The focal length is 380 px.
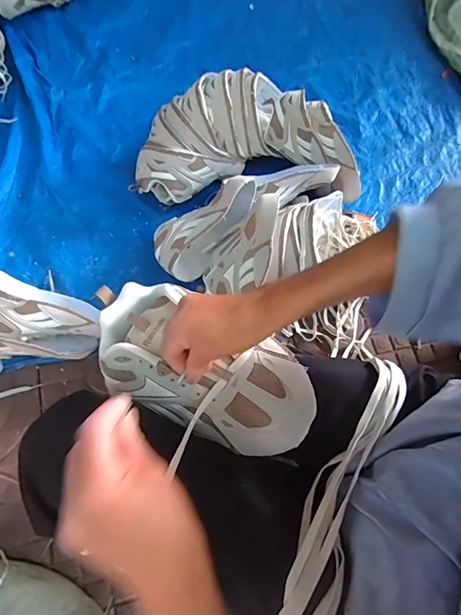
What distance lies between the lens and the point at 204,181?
811mm

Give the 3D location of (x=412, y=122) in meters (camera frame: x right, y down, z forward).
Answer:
(0.478, -0.486, 1.000)

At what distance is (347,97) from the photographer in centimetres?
100.6

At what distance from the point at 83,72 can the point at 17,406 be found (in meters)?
0.83

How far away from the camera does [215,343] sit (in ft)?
1.02

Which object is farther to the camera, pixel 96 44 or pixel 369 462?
pixel 96 44

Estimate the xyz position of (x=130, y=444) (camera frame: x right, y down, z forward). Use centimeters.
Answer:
(-6.3, 8.6, 23.9)

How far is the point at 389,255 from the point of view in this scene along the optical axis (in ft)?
0.99

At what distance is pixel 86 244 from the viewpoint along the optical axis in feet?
2.70

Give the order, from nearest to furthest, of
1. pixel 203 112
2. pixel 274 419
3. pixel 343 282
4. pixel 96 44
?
pixel 343 282 < pixel 274 419 < pixel 203 112 < pixel 96 44

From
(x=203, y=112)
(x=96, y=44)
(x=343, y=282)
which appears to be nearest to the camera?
(x=343, y=282)

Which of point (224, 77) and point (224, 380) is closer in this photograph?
point (224, 380)

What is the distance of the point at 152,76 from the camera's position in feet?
3.28

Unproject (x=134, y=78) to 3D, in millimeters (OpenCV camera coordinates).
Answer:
(-248, -593, 989)

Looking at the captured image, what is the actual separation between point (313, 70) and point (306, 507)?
1047 millimetres

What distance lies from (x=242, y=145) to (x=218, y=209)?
222 mm

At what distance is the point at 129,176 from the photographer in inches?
35.00

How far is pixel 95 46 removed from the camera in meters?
1.01

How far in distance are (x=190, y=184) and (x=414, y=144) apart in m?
0.61

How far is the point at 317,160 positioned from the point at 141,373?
0.65m

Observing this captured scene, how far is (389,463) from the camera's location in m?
0.34

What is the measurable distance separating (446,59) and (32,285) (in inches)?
48.12

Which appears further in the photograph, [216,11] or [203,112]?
[216,11]
